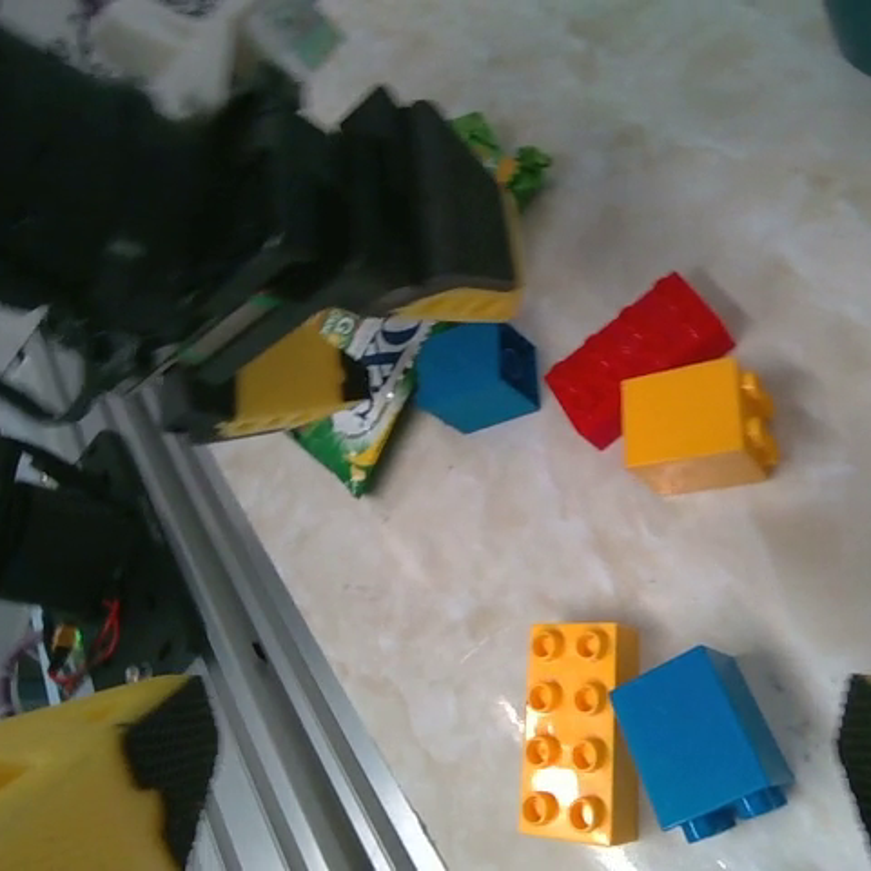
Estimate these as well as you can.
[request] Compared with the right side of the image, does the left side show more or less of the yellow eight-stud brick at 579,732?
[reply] less
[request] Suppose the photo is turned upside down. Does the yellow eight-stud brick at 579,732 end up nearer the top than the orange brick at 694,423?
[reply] yes
